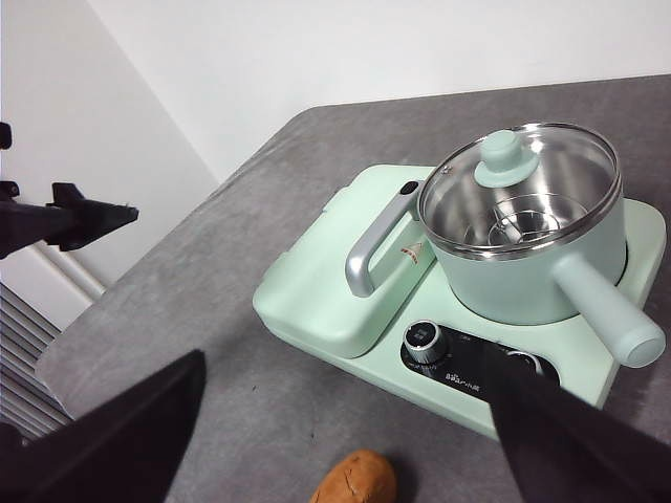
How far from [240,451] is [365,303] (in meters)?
0.211

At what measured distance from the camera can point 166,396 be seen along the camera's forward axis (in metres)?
0.099

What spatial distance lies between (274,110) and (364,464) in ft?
3.413

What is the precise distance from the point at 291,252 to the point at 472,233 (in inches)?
9.03

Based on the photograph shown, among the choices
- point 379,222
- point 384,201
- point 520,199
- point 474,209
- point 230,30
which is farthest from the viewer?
point 230,30

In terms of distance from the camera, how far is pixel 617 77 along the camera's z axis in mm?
693

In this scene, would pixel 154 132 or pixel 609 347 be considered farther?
pixel 154 132

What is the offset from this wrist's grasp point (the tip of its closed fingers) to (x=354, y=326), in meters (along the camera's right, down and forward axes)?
(0.009, 0.041, 0.313)

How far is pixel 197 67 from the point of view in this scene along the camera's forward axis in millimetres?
1312

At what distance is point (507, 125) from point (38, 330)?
4.759ft

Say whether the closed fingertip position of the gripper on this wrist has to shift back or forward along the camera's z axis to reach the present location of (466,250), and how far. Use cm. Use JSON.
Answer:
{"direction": "forward", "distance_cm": 23.6}

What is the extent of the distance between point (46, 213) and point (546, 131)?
395 millimetres

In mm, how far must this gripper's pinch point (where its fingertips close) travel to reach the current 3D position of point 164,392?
46

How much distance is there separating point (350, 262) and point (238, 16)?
85.3cm

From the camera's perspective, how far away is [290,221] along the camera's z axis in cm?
79.6

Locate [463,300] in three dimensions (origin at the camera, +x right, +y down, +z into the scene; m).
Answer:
(0.108, 0.046, 0.428)

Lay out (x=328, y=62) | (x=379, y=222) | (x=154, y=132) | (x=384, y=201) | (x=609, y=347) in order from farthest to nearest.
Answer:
(x=154, y=132) → (x=328, y=62) → (x=384, y=201) → (x=379, y=222) → (x=609, y=347)

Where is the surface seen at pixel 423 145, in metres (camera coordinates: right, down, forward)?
(0.132, -0.176, 0.791)

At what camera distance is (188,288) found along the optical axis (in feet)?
2.552

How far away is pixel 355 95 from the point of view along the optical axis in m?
1.037

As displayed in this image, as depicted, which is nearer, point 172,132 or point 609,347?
point 609,347

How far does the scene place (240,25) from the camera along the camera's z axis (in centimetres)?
108.3

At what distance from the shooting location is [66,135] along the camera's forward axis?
1330mm

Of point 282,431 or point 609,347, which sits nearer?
point 609,347

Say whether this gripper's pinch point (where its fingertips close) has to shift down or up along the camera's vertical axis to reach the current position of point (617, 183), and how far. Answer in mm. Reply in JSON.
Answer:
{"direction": "up", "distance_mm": 77}

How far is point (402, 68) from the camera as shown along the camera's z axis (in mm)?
914

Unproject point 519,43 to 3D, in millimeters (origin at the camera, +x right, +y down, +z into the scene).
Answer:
(275, -325, 746)
